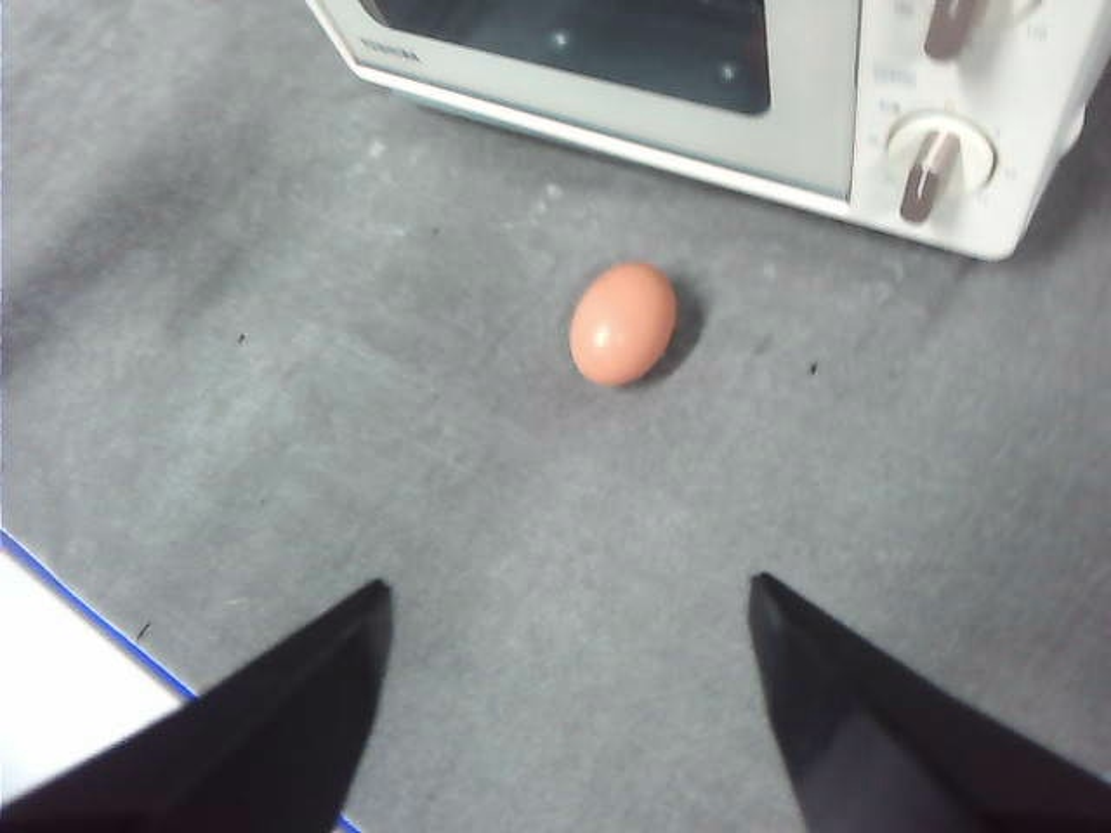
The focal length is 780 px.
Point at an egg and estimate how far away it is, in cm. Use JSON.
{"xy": [622, 321], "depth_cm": 33.0}
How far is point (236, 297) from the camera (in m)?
0.45
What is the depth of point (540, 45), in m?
0.35
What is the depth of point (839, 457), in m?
0.32
